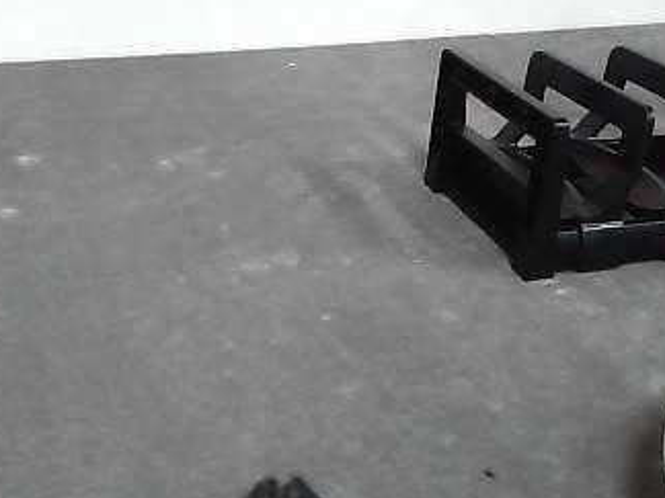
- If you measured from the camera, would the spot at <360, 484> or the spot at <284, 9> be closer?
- The spot at <360, 484> is closer to the camera.
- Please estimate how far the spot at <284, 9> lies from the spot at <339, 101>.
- ~14.3 centimeters
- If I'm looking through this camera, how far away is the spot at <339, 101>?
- Estimated at 67.1 centimeters.
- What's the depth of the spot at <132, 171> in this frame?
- 53.9 centimeters or so.
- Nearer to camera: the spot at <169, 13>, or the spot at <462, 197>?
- The spot at <462, 197>.
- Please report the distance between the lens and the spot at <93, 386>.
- It's about 35.3 centimeters away.
